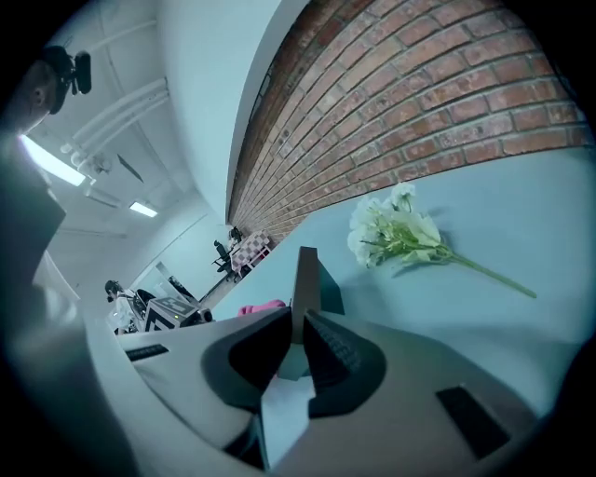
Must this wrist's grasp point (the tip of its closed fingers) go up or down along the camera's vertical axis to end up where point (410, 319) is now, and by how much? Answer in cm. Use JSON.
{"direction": "down", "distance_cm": 4.5}

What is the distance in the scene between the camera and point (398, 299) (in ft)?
0.51

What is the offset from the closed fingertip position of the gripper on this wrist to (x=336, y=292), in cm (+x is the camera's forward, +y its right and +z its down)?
(11.6, 7.4, 4.2)

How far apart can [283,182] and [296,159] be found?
0.752 feet

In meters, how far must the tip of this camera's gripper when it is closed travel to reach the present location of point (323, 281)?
0.10

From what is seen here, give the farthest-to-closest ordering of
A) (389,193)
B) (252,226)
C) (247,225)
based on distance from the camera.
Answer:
(247,225)
(252,226)
(389,193)

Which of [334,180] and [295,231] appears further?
[295,231]

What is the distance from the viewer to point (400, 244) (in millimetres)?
171

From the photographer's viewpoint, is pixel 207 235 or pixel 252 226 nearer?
pixel 252 226

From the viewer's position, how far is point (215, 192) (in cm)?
200.0

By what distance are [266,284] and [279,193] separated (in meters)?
0.74

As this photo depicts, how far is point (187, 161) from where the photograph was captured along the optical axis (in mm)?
2101

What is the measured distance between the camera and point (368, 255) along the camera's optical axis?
0.22 metres

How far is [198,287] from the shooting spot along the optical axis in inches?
141.12

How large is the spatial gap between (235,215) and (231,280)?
1.95 metres

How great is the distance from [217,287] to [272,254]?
418.9cm

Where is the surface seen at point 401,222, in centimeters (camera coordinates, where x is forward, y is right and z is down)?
(16.9, 14.7, -2.0)

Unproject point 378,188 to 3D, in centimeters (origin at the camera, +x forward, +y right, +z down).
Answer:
(48.2, 31.5, -18.5)

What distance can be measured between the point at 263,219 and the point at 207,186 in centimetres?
146.9

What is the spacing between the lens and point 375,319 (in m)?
0.15

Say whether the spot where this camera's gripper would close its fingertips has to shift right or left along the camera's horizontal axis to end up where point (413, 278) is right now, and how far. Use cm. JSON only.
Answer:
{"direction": "right", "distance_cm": 17.1}

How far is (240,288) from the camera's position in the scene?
56.8 cm

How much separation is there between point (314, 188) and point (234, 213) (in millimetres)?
2388

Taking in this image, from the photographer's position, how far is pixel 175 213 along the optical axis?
11.091 ft

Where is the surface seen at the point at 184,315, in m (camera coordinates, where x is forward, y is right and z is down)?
(0.144, -0.153, 0.108)

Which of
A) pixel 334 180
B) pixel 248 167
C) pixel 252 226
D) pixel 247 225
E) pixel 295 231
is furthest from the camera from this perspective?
pixel 247 225

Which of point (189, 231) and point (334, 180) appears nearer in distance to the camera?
point (334, 180)
